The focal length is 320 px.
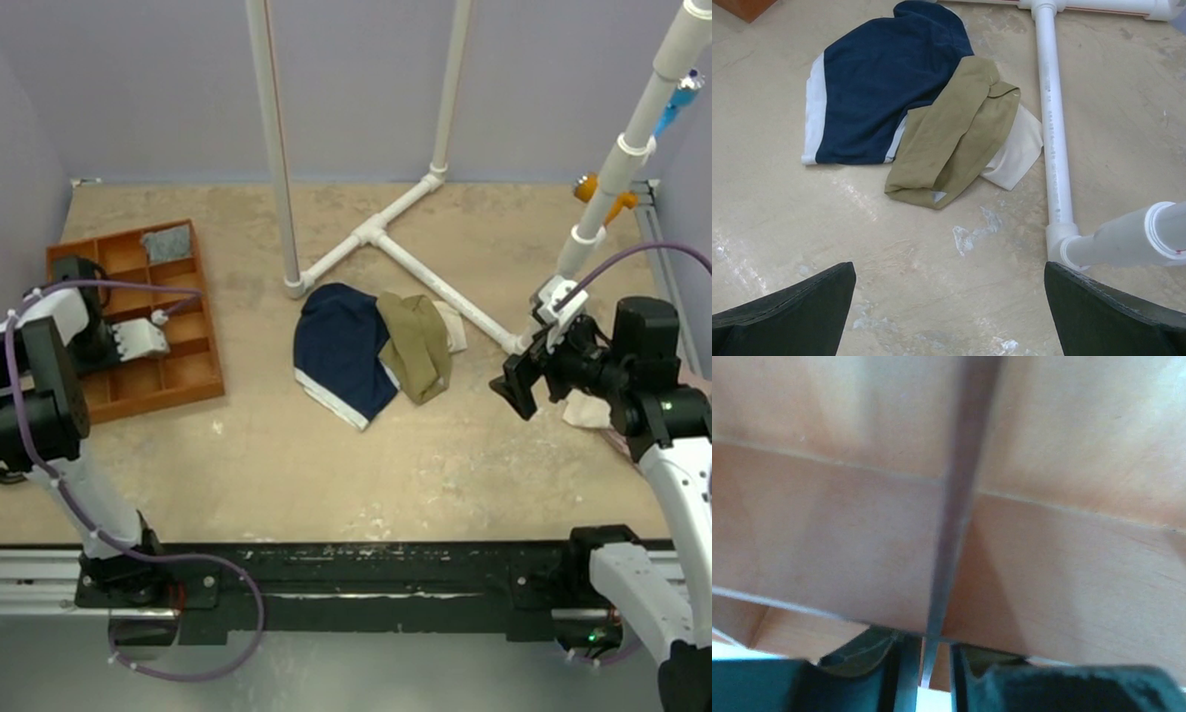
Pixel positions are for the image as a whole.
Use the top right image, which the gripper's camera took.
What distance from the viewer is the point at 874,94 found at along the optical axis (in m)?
0.401

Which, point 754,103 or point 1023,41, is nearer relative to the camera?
point 754,103

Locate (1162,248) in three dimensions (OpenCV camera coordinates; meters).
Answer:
(0.119, 0.040, 0.176)

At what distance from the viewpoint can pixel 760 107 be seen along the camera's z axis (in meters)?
0.392

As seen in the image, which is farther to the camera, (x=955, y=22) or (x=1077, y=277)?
(x=955, y=22)

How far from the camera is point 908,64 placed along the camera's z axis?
408 mm

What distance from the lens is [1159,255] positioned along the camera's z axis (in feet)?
0.582

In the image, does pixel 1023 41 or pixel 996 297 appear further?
pixel 1023 41

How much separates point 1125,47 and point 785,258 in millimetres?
521

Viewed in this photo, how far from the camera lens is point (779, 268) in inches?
12.95

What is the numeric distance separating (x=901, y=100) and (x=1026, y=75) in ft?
0.564

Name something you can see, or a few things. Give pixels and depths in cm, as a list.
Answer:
- pale cloth (1016, 151): 38.8 cm

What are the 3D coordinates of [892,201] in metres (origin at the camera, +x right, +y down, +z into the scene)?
(-0.063, 0.027, 0.359)

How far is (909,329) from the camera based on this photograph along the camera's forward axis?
1.034 feet

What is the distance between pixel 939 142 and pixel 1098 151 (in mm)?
201

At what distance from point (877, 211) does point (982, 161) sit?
0.128m

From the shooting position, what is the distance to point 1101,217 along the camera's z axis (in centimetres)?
36.5

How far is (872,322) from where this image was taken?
316 mm
